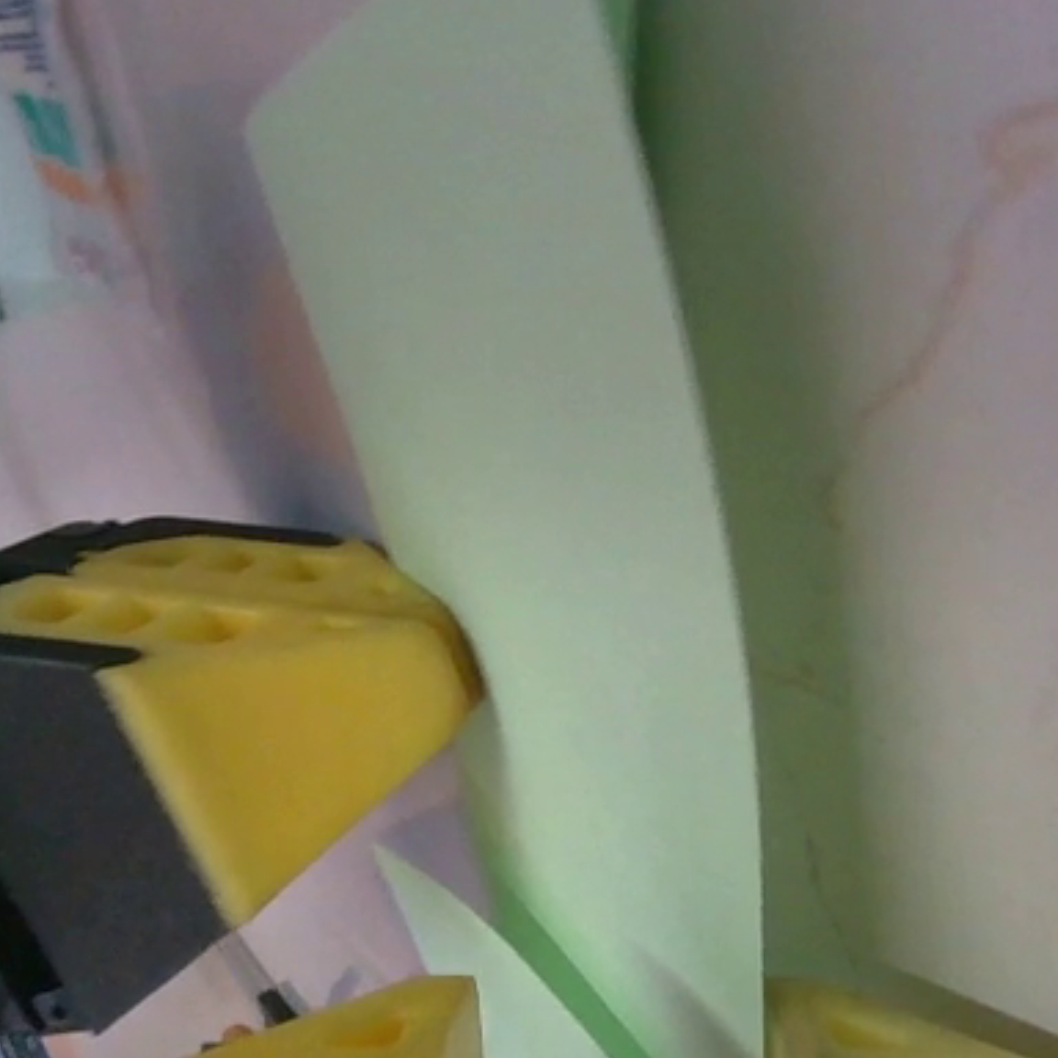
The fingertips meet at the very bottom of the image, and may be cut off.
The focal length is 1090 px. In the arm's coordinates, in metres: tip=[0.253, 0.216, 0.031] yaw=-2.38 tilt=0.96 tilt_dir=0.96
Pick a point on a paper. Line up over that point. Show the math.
Paper: pixel (552, 530)
Going straight down, the gripper lands at: (746, 945)
Offset right in the picture ≈ -0.033 m
Offset up in the picture ≈ 0.028 m
Picture right, in the arm's axes = (cos(yaw), sin(yaw)) = (cos(-2.38), sin(-2.38)) = (-0.724, -0.690)
Picture up, in the arm's axes = (-sin(yaw), cos(yaw)) = (0.690, -0.724)
Move = offset right × picture right + offset up × picture up = -0.033 × (-0.724, -0.690) + 0.028 × (0.690, -0.724) = (0.043, 0.002) m
Goal = tip + move = (0.253, 0.216) + (0.043, 0.002) = (0.296, 0.218) m
Distance to move = √(0.043² + 0.002²) = 0.043 m
Already lined up (within 0.02 m)? 0.043 ≥ 0.02, so no
